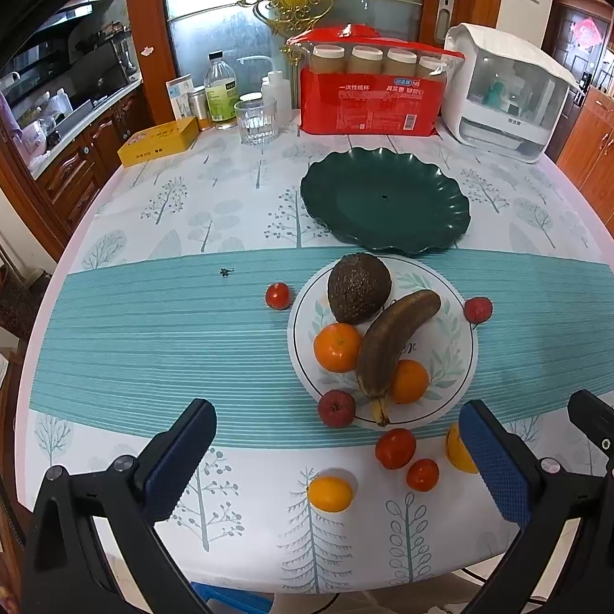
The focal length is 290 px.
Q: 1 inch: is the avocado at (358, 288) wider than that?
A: Yes
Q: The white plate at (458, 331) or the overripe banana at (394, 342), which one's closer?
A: The overripe banana
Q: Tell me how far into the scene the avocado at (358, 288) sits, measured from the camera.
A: 26.2 centimeters
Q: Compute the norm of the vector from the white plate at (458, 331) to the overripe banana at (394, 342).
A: 10.6 centimeters
